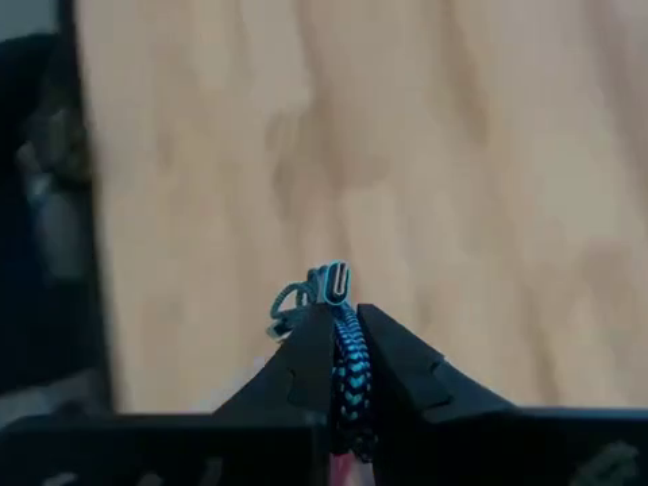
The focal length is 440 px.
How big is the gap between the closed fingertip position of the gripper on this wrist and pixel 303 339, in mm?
29

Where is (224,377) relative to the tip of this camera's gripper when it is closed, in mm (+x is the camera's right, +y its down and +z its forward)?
(-84, 87, 232)

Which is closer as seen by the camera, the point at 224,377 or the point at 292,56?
the point at 224,377

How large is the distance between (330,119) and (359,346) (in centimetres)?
31.9

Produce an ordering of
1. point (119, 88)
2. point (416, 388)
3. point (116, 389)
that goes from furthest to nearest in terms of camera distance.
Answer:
point (119, 88) > point (116, 389) > point (416, 388)

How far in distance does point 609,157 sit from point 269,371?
413 millimetres

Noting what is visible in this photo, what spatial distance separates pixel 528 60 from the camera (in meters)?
0.397

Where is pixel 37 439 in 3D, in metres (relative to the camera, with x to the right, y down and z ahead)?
(-0.023, 0.016, 0.034)

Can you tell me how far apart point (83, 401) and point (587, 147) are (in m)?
0.468

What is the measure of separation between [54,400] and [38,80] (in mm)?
278

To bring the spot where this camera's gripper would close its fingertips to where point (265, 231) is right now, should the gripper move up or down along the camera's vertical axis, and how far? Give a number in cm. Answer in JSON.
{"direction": "up", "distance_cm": 2.9}

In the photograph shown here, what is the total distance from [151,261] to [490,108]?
1.043 feet

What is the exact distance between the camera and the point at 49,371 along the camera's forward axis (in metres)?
0.339

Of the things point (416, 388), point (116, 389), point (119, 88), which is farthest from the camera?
point (119, 88)

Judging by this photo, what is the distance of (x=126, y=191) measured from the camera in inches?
14.40

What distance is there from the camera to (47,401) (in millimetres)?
335

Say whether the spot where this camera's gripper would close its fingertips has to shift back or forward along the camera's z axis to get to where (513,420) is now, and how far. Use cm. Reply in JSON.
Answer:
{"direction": "back", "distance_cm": 6.8}

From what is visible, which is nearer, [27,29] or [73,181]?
[73,181]

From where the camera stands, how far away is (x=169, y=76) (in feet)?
1.264

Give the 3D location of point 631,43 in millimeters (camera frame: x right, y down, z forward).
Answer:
(275, -178, 402)

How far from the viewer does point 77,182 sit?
34.9 cm

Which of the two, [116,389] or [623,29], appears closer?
[116,389]

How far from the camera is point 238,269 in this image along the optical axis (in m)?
0.357

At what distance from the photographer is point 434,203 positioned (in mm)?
371

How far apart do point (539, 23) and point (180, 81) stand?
1.076 feet

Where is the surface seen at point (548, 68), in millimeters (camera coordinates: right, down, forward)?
(199, -155, 396)

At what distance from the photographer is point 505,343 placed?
0.352 meters
